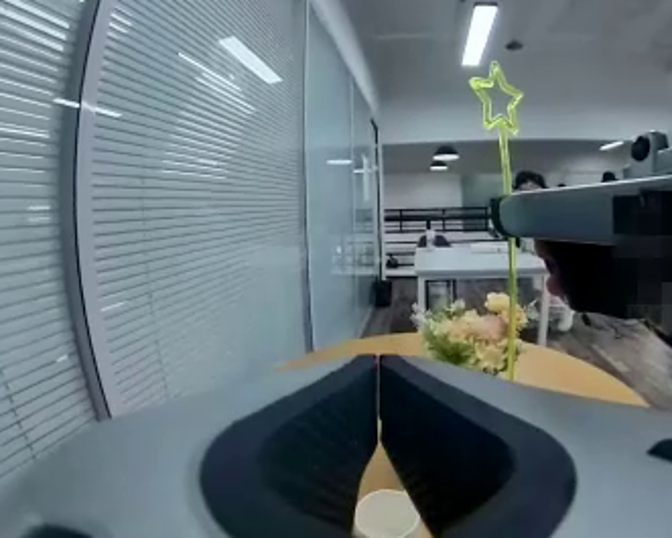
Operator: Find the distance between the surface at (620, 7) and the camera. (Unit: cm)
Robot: Roughly 177.2 centimeters.
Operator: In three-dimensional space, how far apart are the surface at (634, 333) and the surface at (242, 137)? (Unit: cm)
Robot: Looks like 320.1 centimeters.
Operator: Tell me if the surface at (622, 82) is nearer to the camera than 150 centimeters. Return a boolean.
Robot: false
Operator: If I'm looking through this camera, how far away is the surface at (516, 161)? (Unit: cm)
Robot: It's roughly 504.9 centimeters from the lens.
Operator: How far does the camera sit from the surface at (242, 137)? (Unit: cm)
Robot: The surface at (242, 137) sits about 93.3 centimeters away.
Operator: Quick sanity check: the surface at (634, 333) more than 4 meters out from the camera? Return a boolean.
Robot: false
